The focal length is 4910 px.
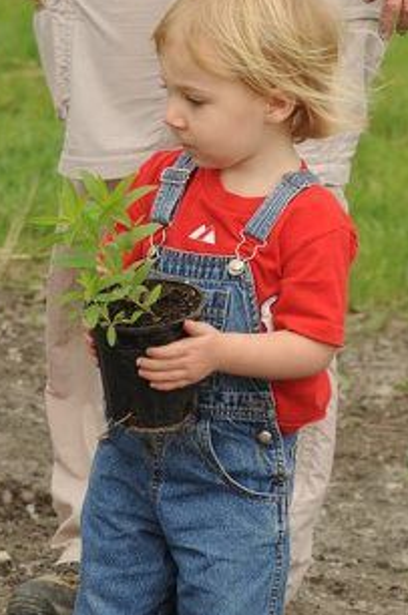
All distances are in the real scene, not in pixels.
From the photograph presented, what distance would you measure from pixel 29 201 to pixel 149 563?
688 cm

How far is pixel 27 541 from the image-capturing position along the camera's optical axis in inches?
387

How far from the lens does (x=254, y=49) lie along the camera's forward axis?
6.65 m

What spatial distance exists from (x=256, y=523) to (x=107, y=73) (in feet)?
5.40

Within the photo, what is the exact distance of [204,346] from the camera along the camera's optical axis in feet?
21.3

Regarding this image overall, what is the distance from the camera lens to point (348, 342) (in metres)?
13.0

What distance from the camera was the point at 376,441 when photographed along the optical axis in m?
11.6

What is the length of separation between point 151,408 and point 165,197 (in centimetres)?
39

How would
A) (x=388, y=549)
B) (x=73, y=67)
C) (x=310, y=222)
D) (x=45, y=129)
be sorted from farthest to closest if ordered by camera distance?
(x=45, y=129) > (x=388, y=549) > (x=73, y=67) > (x=310, y=222)

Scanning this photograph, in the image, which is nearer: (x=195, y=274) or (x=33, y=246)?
(x=195, y=274)

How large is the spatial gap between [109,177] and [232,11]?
1668 mm

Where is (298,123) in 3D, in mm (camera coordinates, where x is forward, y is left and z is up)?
(6914, -133, 259)

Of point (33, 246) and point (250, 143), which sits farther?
point (33, 246)

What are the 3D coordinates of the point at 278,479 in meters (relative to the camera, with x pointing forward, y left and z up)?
(6.86, -0.10, -0.24)

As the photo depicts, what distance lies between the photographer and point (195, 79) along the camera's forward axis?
22.1 feet

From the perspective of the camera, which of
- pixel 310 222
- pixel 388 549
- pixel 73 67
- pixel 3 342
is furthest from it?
pixel 3 342

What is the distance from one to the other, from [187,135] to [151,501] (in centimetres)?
52

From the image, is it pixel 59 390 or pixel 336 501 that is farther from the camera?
pixel 336 501

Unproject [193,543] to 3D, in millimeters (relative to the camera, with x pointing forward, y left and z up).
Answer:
(6804, 14, -327)

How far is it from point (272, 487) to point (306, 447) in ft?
4.14

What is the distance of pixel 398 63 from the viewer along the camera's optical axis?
18919 millimetres

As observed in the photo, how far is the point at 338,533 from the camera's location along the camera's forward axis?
411 inches

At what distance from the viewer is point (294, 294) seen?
6.65 m
